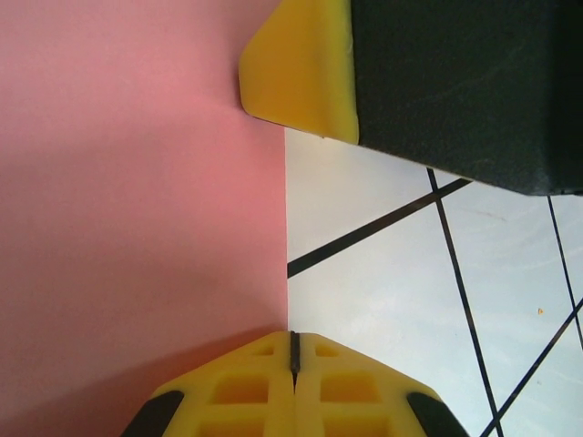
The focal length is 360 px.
Work out how far the sheet at [137, 228] is from the camera's viewpoint.
Answer:
3.1 in from the camera.
Please determine how far apart the point at [170, 55] and the sheet at [137, 228] are.
Answer:
It's about 1.6 in.
Give me the range from the camera to the point at [170, 55].
Answer:
The point at [170, 55] sits about 3.3 in away.
For the point at [524, 390] and the point at [401, 291], how much farther from the camera is the first?
Answer:
Around 1.7 in deeper.
Give me the depth of the point at [115, 55].
Answer:
About 3.1 in from the camera.
What's the depth of the point at [149, 181] in this frame?
Answer:
I'd estimate 3.2 in.
